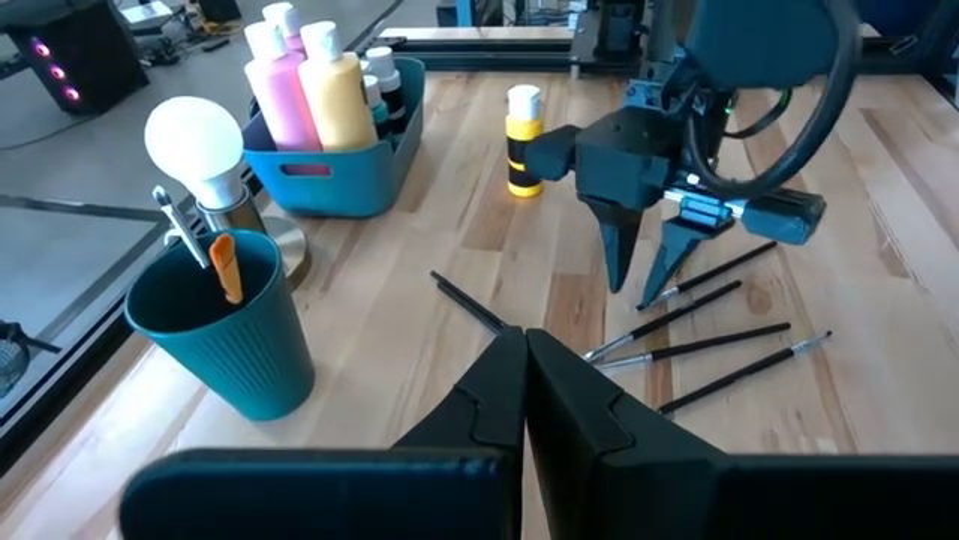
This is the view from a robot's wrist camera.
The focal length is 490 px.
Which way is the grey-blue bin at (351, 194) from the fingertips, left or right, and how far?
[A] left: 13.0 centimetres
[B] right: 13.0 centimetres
[A]
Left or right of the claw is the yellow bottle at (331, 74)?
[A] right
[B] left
[B]
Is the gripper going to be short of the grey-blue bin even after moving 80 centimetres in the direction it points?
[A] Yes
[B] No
[B]
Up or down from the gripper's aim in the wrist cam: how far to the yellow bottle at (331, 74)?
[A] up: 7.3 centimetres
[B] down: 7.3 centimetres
[A]
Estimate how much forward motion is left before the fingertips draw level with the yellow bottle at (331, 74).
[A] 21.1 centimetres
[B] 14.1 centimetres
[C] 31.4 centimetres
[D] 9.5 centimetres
[C]
